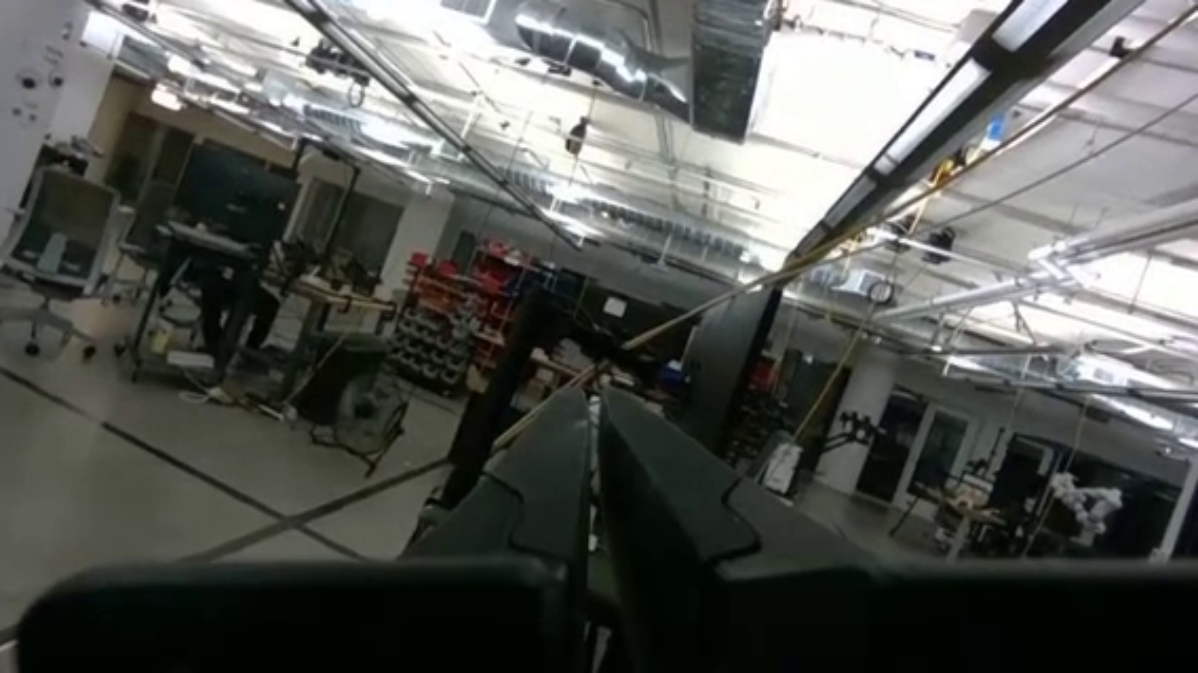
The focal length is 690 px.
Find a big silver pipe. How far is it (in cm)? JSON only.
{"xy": [739, 20], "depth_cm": 265.6}
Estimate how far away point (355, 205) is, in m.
4.964
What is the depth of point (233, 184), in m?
3.974
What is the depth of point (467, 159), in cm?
485.9
